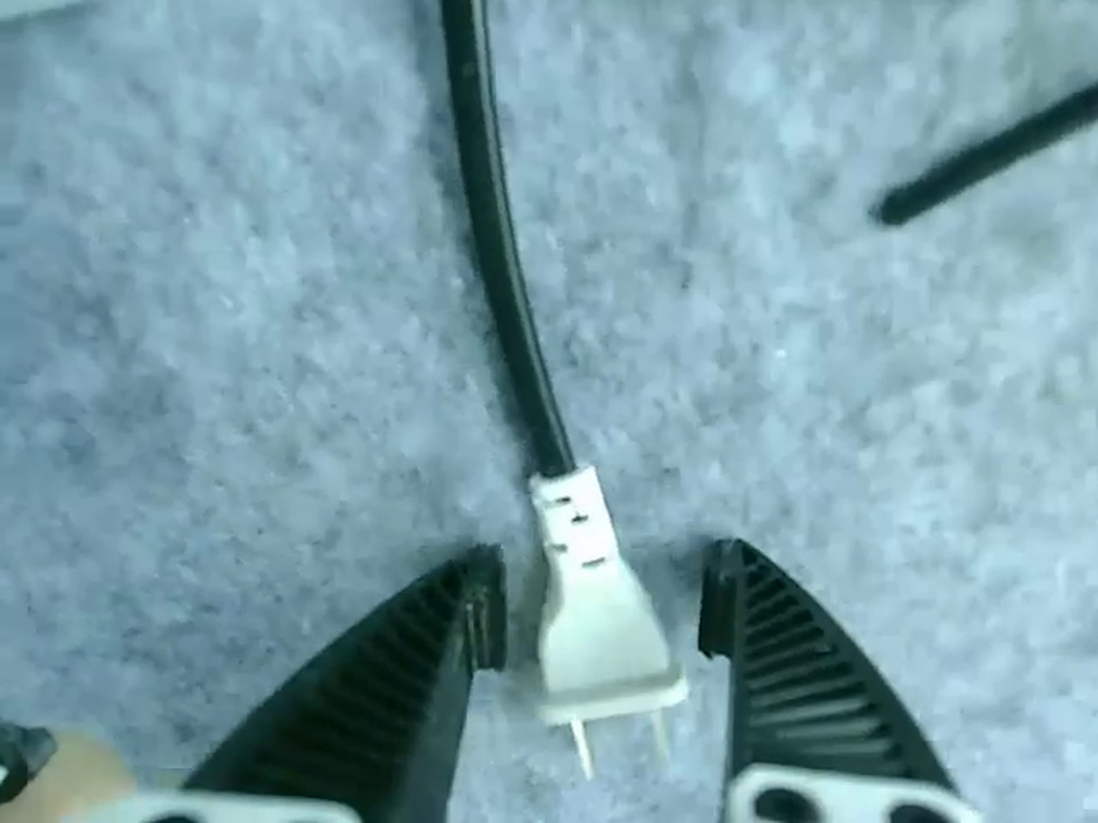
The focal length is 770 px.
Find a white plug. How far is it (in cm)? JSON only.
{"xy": [608, 664], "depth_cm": 12.3}
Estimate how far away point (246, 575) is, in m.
0.117
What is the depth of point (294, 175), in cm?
9.4
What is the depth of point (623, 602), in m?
0.119
